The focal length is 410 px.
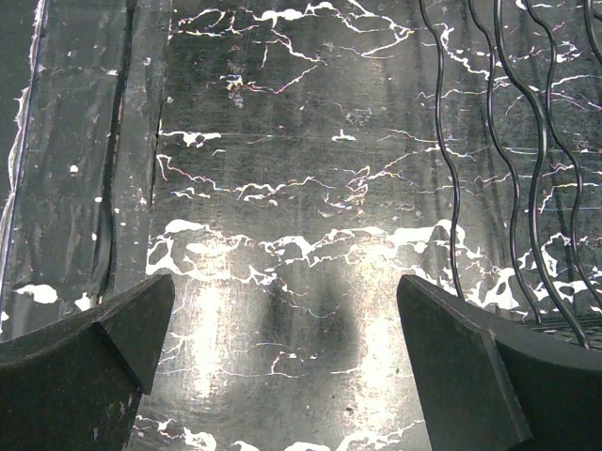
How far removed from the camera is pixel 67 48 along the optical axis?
0.302 m

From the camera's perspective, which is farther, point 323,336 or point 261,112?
point 261,112

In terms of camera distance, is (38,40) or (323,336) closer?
(323,336)

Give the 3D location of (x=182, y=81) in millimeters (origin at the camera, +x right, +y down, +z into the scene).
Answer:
(-86, -105, 295)

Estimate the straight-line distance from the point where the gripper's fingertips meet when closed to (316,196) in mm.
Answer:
140

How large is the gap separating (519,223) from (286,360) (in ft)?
0.597

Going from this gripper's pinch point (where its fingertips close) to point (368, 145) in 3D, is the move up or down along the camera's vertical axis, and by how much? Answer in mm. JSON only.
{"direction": "up", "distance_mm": 77}

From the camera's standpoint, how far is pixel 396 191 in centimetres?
28.2

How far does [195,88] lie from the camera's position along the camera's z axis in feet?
0.966

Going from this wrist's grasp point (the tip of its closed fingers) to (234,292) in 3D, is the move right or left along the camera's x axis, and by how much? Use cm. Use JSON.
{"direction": "left", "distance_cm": 3.9}

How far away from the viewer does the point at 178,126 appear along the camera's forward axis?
0.291 meters

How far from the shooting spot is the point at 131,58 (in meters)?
0.303

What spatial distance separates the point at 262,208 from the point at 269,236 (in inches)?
0.79

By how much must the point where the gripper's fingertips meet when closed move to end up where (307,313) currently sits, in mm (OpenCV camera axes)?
(10, 38, 123)

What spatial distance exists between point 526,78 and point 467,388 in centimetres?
27.3

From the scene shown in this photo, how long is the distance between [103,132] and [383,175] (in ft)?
0.672

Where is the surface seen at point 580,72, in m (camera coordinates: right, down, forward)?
(0.198, -0.108, 0.292)

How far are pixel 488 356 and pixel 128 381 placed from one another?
0.089 m

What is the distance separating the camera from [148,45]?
0.998ft

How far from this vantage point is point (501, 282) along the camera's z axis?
27.3cm

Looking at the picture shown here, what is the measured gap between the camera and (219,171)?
11.25 inches

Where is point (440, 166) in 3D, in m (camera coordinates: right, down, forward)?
(0.096, -0.040, 0.284)

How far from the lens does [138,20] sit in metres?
0.308

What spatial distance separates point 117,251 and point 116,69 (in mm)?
137
